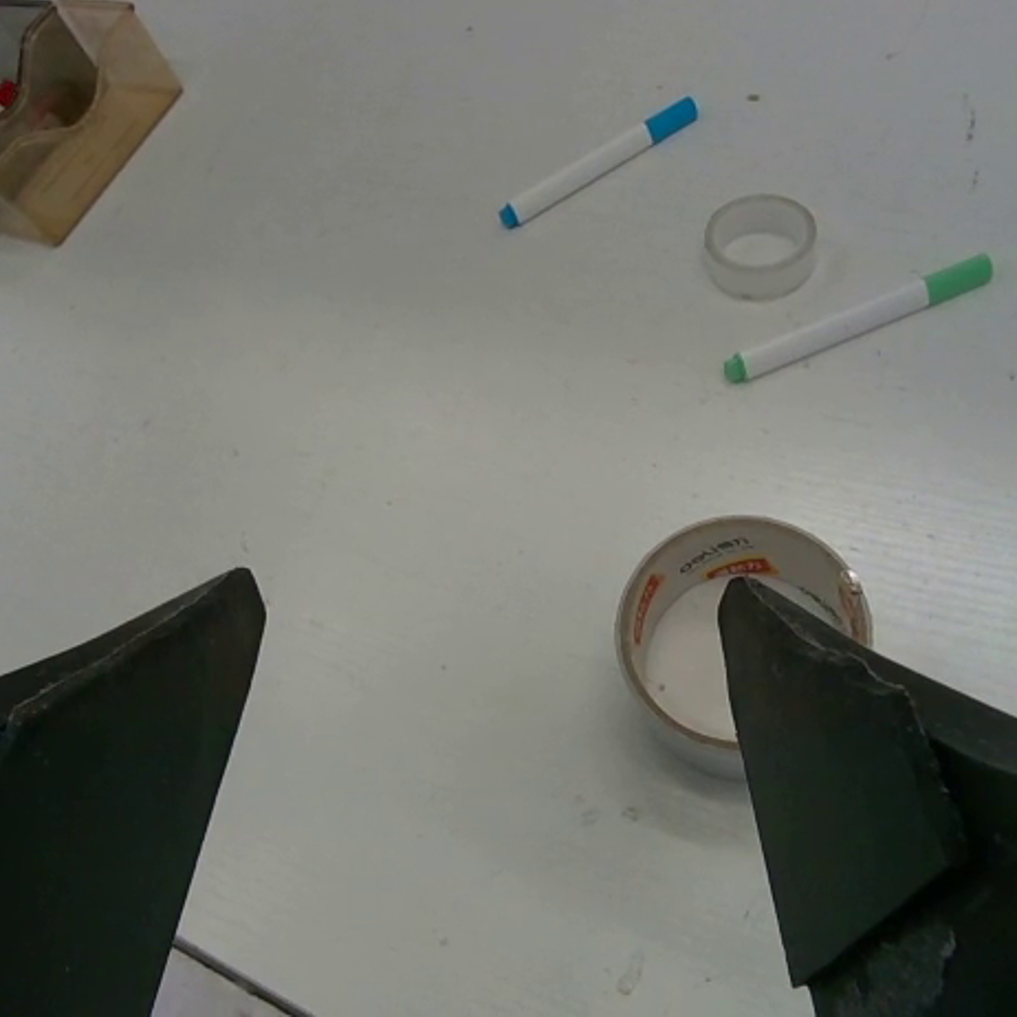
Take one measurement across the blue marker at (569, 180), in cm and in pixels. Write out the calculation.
Real size ≈ 12.4 cm
Edges: (500, 222), (697, 104)
Apparent size = √((697 − 500)² + (222 − 104)²) = 230 px
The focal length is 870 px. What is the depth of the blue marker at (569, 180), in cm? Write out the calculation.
Depth = focal length × real size ÷ apparent size = 870 × 12.4 ÷ 230 = 46.9 cm
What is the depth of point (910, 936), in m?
0.080
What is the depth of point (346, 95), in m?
0.562
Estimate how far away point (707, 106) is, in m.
0.472
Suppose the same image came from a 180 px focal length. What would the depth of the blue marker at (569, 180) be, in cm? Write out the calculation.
Depth = focal length × real size ÷ apparent size = 180 × 12.4 ÷ 230 = 9.7 cm
